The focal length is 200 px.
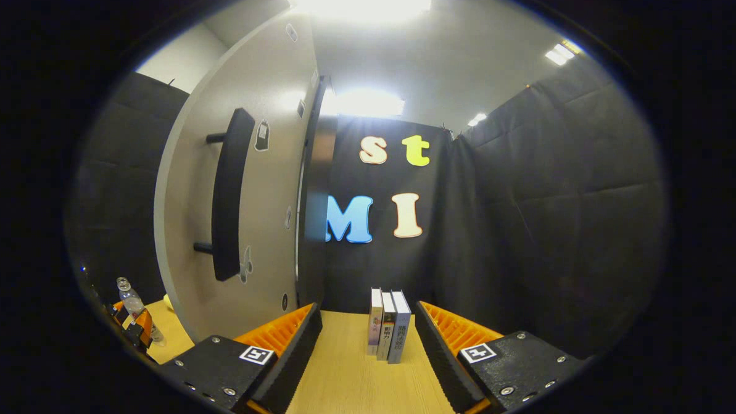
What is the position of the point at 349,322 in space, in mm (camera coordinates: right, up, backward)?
(-73, -514, -652)

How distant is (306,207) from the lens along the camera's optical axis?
17.18 inches

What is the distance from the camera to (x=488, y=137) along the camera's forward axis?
868 millimetres

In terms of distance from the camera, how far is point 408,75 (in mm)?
1773

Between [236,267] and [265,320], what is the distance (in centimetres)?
17.6

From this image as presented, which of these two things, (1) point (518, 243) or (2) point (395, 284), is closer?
(1) point (518, 243)

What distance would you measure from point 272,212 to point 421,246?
0.89 m

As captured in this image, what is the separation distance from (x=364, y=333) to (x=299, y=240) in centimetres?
48.5

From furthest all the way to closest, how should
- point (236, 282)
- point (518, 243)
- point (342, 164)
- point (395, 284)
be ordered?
1. point (342, 164)
2. point (395, 284)
3. point (518, 243)
4. point (236, 282)

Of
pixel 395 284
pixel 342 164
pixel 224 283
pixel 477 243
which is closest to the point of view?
pixel 224 283

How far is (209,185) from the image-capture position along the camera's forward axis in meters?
0.12

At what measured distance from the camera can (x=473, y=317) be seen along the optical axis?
0.67 meters

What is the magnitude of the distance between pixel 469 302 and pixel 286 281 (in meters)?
0.81

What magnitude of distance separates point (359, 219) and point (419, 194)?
1.268 feet

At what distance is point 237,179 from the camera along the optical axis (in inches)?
4.87

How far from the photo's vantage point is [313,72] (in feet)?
1.23

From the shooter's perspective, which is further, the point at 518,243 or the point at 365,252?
the point at 365,252

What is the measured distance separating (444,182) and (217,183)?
118.9 centimetres

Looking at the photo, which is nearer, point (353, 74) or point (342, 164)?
point (342, 164)

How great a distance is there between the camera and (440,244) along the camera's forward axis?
100.6 cm

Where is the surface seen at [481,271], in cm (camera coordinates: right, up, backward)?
(51.7, -32.3, -74.5)

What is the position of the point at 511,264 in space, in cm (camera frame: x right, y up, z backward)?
(58.0, -25.5, -61.1)

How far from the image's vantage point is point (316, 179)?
52.1 centimetres
